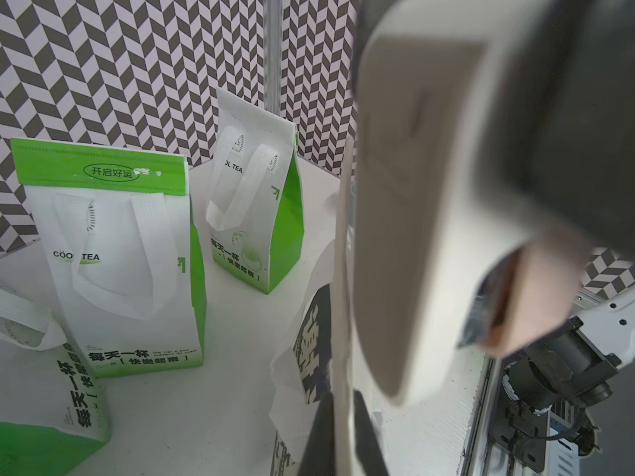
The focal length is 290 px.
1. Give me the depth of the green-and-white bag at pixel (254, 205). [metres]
0.383
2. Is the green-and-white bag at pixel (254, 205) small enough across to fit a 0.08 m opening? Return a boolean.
False
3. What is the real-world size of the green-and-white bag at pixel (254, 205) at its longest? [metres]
0.249
